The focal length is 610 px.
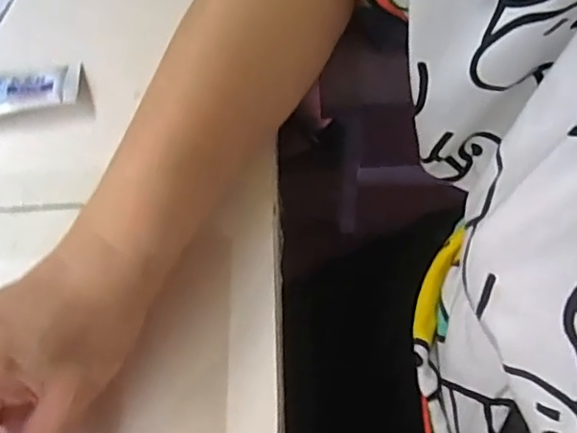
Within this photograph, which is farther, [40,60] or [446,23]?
[40,60]

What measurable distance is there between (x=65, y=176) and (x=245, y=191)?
4.39 inches

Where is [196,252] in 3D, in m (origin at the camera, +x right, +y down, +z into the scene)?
(-0.051, 0.020, 0.331)

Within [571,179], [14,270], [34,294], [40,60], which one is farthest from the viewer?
[40,60]

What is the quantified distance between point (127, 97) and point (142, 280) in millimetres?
156

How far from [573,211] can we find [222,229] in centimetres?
17.9

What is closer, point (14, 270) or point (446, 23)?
point (446, 23)

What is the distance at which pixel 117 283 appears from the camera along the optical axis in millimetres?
269

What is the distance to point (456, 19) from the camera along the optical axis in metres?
0.276

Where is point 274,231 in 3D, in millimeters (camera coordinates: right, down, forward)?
(-8, 9, 342)

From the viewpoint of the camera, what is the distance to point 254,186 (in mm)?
341

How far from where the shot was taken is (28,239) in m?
0.347

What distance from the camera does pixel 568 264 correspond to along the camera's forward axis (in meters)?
0.240

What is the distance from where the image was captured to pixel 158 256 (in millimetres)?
278

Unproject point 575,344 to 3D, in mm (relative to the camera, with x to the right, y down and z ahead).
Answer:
(119, 53, 249)

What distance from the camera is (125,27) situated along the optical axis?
1.333ft

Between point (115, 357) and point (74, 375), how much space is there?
19 mm

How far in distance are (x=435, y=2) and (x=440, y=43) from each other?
2.0cm

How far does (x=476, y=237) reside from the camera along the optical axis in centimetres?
27.9

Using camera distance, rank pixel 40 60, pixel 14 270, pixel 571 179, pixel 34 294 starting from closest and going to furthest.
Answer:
1. pixel 571 179
2. pixel 34 294
3. pixel 14 270
4. pixel 40 60

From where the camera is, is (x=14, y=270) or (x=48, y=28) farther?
(x=48, y=28)

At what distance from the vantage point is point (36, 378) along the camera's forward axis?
0.830 feet

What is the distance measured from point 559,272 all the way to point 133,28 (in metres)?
0.305
